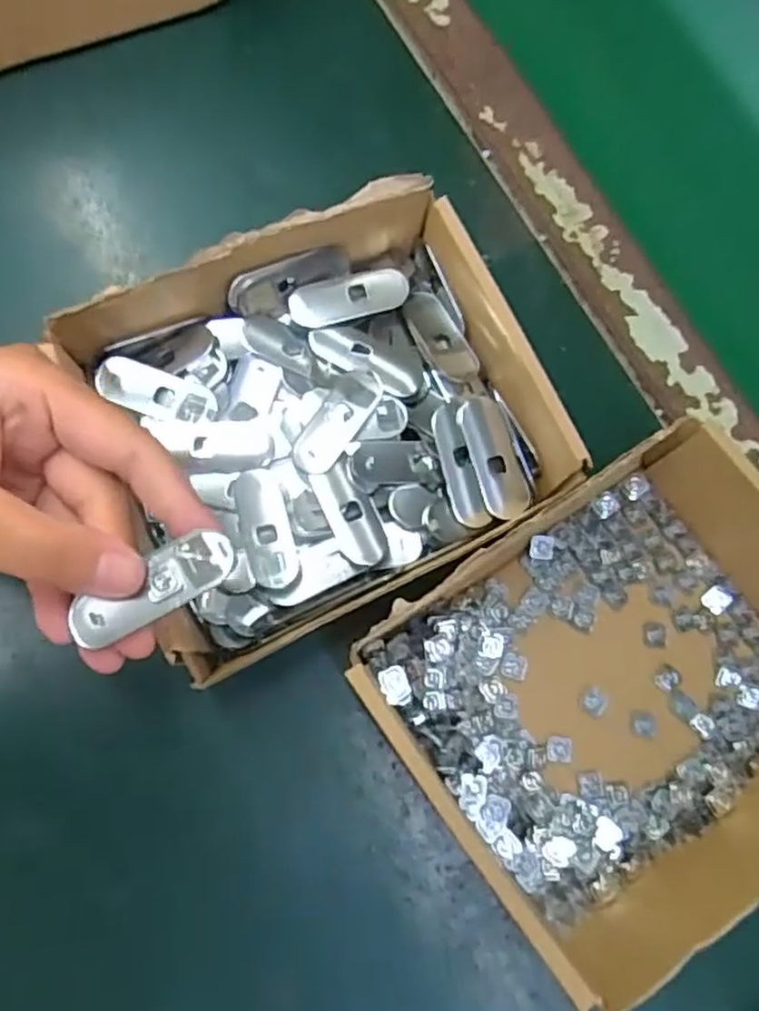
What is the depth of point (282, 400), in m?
0.254
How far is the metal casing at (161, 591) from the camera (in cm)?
20.3
